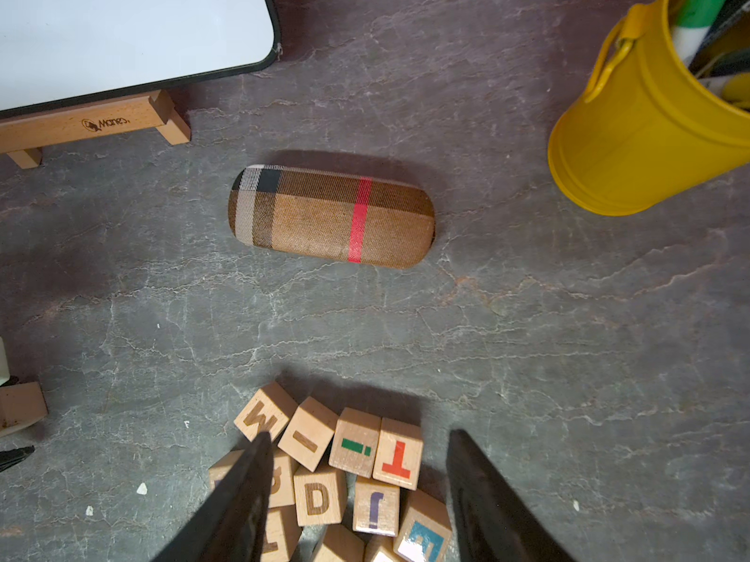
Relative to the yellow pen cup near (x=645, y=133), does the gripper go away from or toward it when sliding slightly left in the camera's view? away from
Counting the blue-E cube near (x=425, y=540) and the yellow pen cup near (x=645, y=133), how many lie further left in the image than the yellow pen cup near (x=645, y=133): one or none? one
